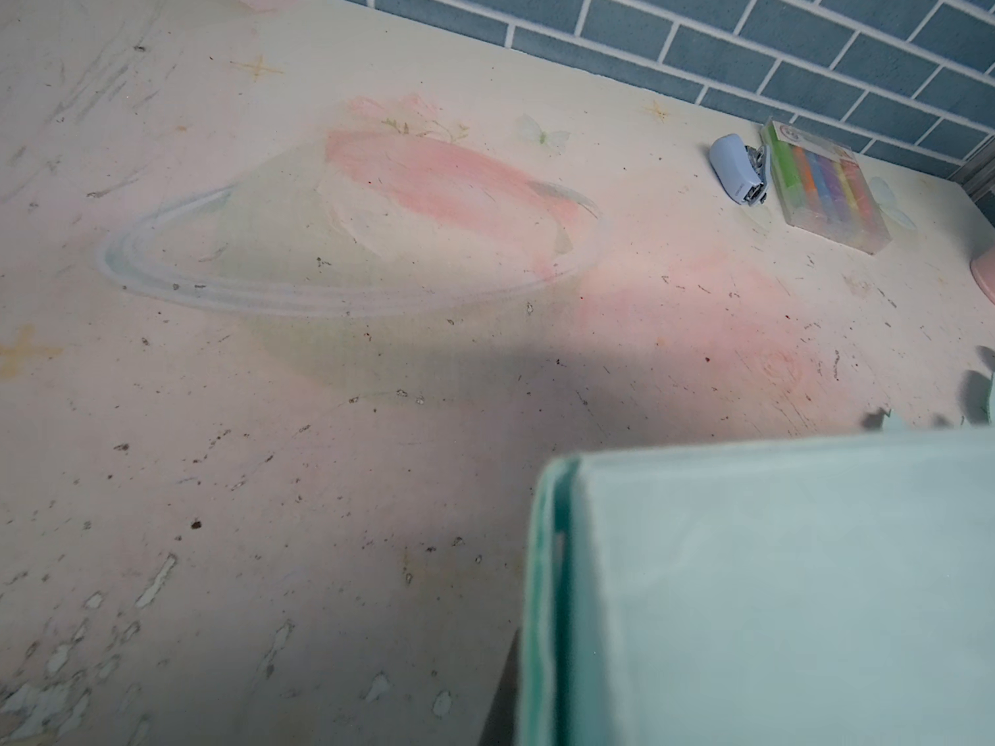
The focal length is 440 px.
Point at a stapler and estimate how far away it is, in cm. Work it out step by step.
Position in the image: (741, 166)
Edges: (709, 160), (770, 178)
Size in pixels = sqrt((770 - 709)**2 + (178 - 160)**2) = 64 px
Real size ~ 5.4 cm
Depth = focal length * real size / size in pixels = 440 * 5.4 / 64 = 37.1 cm
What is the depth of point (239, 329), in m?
0.206
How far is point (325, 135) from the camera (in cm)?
28.5
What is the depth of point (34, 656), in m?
0.136
